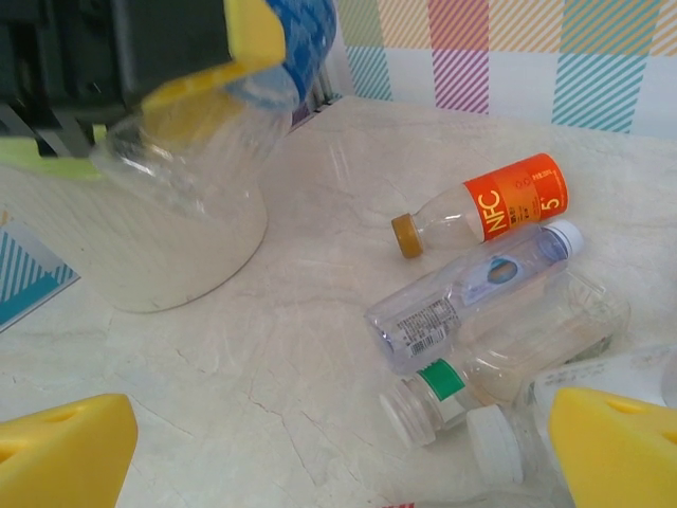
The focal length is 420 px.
Prompt: Which is the more faraway one, the spot at (624, 193) or the spot at (90, 70)?
Response: The spot at (624, 193).

Prompt: What's the camera's distance to the spot at (453, 342)?
Response: 11.0 in.

Prompt: Which of the two, the spot at (626, 338) or the spot at (103, 379), is further from the camera?
Response: The spot at (103, 379).

Prompt: How far does the spot at (581, 18) lie from the point of view of this shot?
Response: 17.3 in.

Prompt: I'd like the distance from the camera to the spot at (197, 311).
Response: 16.9 in.

